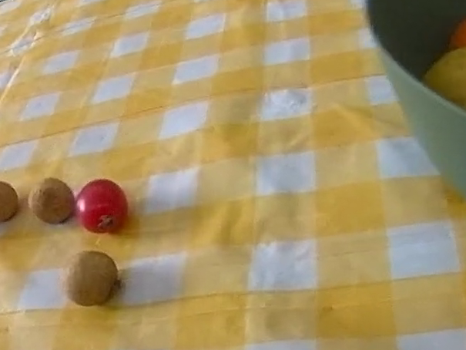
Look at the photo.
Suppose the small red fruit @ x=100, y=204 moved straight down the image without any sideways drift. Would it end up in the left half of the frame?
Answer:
yes
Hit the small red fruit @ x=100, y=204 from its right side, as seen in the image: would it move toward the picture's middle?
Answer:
no
